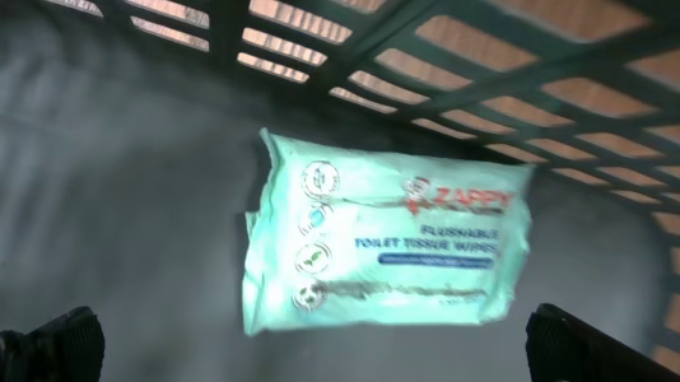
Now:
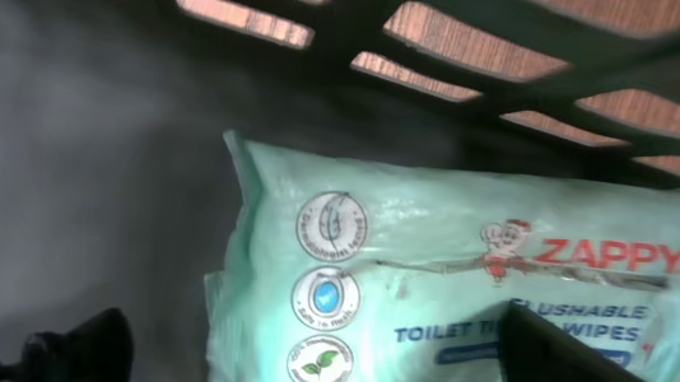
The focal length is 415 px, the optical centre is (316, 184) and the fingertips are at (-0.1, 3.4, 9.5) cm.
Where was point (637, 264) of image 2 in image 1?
[486, 201]
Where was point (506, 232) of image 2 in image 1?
[415, 184]
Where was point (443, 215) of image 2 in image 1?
[381, 175]
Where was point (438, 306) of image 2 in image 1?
[378, 227]
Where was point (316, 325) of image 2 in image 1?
[311, 236]
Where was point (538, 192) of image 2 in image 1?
[433, 163]
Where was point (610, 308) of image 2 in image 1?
[477, 231]
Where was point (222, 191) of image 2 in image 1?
[248, 166]
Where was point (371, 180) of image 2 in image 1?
[341, 154]
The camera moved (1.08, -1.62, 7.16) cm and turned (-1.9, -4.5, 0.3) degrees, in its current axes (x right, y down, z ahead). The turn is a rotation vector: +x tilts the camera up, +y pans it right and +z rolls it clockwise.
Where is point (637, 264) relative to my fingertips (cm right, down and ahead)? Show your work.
Same point in image 1: (486, 201)
Lens distortion: small
With the camera's turn undone = (486, 201) rotated by (1.9, 4.5, -0.3) degrees = (525, 187)
Disparity in x = 525 - 637 = -112 px
Pixels from centre = 525 - 316 = 209 px
Depth = (focal length * move right - pixels from centre * move ahead) / disparity = (415 * 1.08 - 209 * 7.16) / (-112) = (448.2 - 1496.44) / (-112) = -1048.24 / (-112) = 9.4 cm
Right of the camera = (x - centre x) * depth / focal length = (637 - 316) * 9.4 / 415 = 7.3 cm
Down from the camera = (y - centre y) * depth / focal length = (264 - 184) * 9.4 / 415 = 1.8 cm
From the fingertips = (right, down, depth) - fingertips = (7.3, 1.8, 9.4) - (-0.1, 3.4, 9.5) = (7.4, -1.6, -0.1) cm
Would the fingertips close on that exact spot? no
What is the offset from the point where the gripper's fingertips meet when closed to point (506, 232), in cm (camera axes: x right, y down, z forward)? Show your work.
Same point in image 1: (415, 184)
Lens distortion: small
With the camera's turn undone = (415, 184) rotated by (1.9, 4.5, -0.3) degrees = (450, 169)
Disparity in y = 169 - 232 = -63 px
Pixels from centre = 169 - 184 = -15 px
Depth = (focal length * move down - pixels from centre * move ahead) / disparity = (415 * (-1.62) - (-15) * 7.16) / (-63) = (-672.3 - (-107.4)) / (-63) = -564.9 / (-63) = 9.0 cm
Right of the camera = (x - centre x) * depth / focal length = (506 - 316) * 9.0 / 415 = 4.1 cm
Down from the camera = (y - centre y) * depth / focal length = (232 - 184) * 9.0 / 415 = 1.0 cm
From the fingertips = (right, down, depth) - fingertips = (4.1, 1.0, 9.0) - (-0.1, 3.4, 9.5) = (4.2, -2.4, -0.5) cm
Would the fingertips close on that exact spot? no
